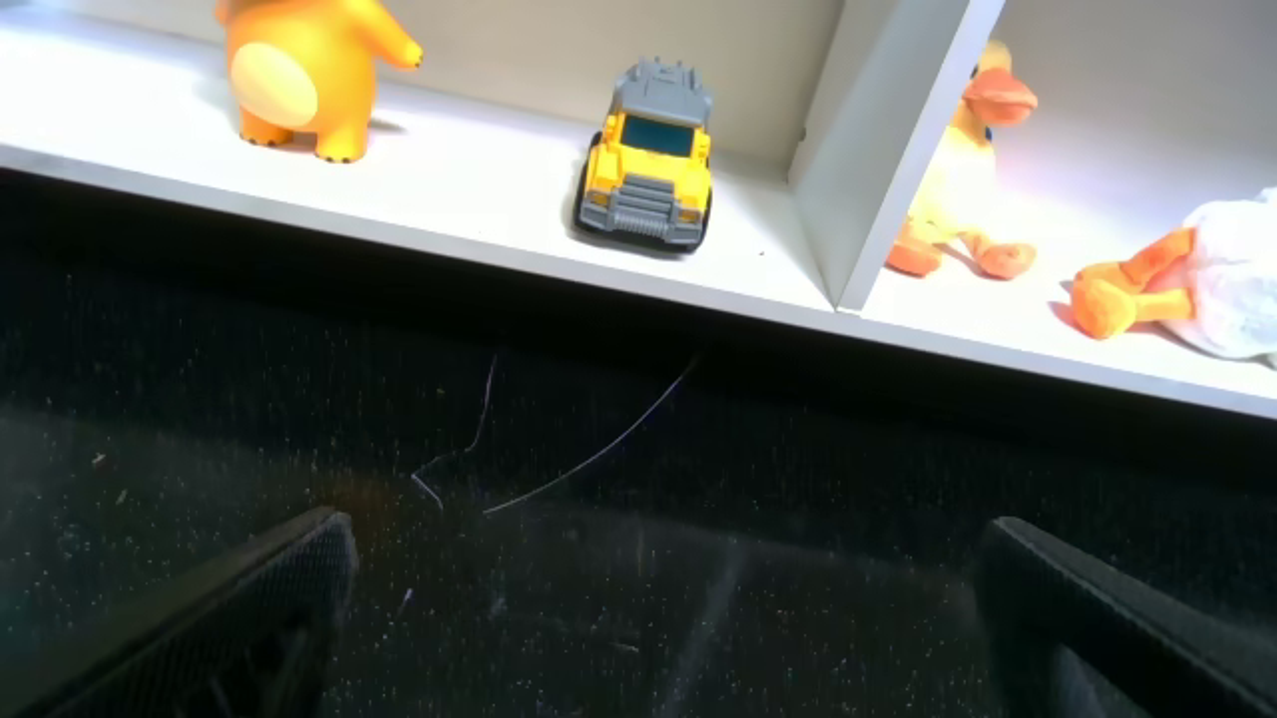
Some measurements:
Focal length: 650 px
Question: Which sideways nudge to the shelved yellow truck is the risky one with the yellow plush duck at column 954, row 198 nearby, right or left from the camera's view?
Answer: right

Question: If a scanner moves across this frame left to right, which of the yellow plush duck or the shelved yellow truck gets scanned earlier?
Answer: the shelved yellow truck

